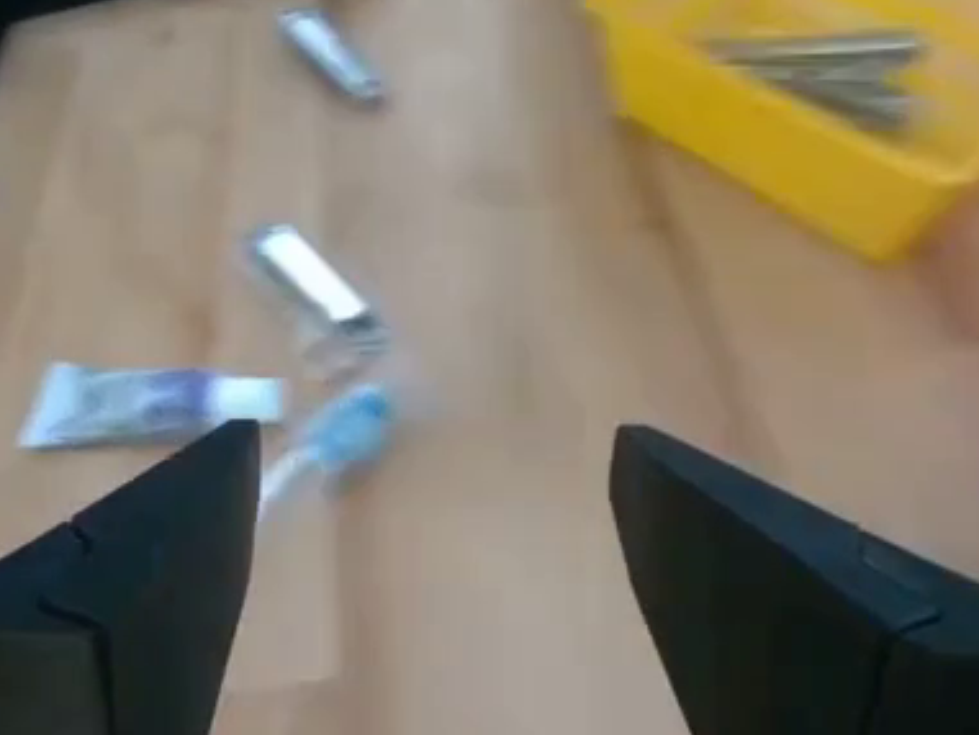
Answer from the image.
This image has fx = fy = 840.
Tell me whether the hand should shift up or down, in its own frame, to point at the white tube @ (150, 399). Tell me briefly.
It's down in the gripper's frame.
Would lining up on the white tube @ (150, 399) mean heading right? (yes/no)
no
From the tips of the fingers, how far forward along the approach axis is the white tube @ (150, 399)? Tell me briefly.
The white tube @ (150, 399) is 0.167 meters ahead.
